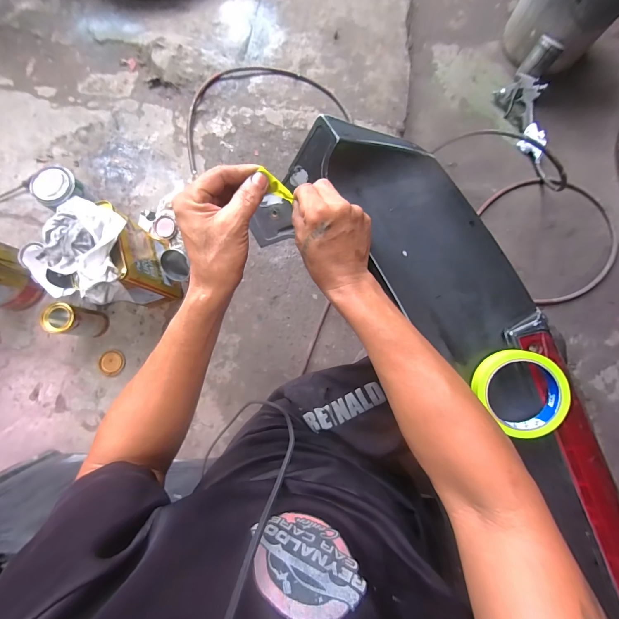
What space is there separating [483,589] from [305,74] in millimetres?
1186

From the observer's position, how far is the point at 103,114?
87.9 cm

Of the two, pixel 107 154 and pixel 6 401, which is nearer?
pixel 6 401

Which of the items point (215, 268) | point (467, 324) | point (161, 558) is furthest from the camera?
point (467, 324)

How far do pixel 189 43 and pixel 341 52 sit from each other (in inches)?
18.71

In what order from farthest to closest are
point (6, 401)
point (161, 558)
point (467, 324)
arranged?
point (6, 401), point (467, 324), point (161, 558)

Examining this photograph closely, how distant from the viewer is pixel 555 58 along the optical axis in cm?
87.3

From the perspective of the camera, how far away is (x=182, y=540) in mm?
195

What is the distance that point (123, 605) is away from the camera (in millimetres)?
158

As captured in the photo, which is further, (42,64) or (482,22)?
(482,22)

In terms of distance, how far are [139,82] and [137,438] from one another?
1.075 m

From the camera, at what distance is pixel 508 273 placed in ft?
1.194

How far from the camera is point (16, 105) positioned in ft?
2.857

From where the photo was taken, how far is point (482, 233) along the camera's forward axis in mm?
363

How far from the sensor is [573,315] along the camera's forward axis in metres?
0.876

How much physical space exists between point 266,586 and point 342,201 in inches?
12.57

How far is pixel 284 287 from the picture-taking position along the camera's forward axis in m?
0.817

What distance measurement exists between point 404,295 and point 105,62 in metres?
1.206

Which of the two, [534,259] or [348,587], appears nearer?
[348,587]

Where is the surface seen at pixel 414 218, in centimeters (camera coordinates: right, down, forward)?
(13.3, -11.5, 37.1)

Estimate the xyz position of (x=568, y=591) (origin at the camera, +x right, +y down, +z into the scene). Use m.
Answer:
(0.172, 0.188, 0.195)

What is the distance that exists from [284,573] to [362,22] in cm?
134.1

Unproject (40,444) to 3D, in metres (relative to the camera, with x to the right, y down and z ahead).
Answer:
(-0.696, 0.350, 0.758)
